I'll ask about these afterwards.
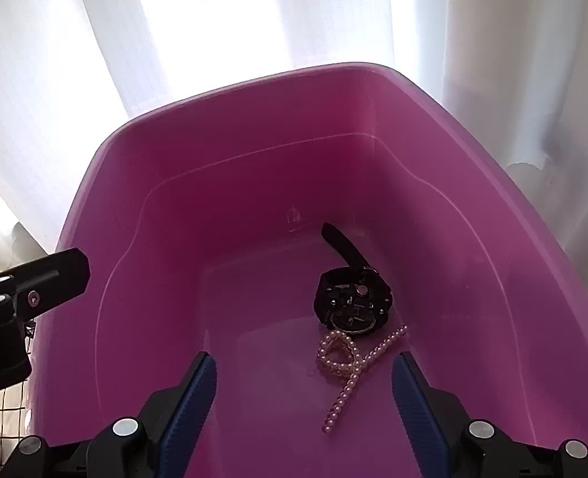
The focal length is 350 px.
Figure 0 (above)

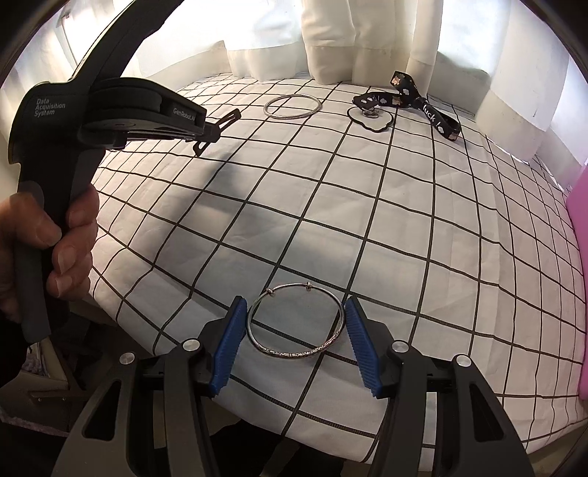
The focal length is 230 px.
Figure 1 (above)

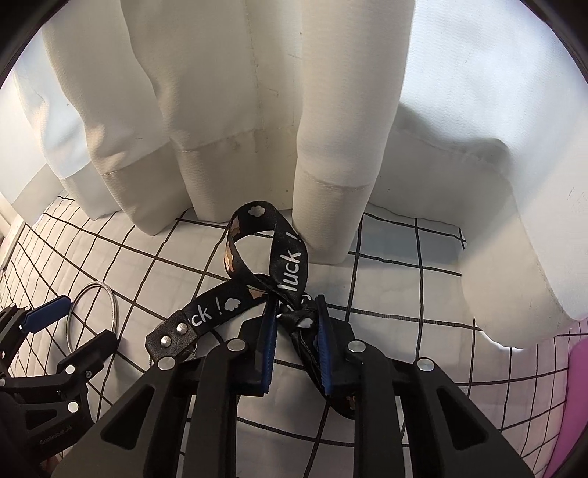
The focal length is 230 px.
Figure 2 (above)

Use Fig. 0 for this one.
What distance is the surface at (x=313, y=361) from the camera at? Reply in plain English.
That's 287 millimetres.
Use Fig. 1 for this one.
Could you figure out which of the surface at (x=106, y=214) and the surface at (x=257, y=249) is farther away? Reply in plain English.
I think the surface at (x=106, y=214).
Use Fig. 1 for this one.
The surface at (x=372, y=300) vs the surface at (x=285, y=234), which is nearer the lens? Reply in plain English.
It looks like the surface at (x=372, y=300) is nearer.
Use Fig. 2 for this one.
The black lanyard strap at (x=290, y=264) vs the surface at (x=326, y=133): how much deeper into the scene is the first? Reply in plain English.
51 millimetres, approximately.
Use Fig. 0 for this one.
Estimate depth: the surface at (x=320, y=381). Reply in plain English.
274 millimetres or so.
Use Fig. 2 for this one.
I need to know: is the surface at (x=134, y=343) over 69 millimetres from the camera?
Yes
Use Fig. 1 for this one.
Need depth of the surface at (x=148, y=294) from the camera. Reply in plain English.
It's 147 millimetres away.
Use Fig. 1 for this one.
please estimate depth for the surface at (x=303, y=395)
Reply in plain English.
Close to 108 millimetres.
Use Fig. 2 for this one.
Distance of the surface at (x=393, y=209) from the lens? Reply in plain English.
That's 156 millimetres.
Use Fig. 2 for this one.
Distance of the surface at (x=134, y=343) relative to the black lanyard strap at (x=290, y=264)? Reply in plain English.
Looks like 118 millimetres.
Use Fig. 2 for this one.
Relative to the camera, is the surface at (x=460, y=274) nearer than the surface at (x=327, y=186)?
No
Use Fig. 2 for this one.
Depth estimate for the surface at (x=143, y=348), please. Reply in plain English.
It's 113 millimetres away.
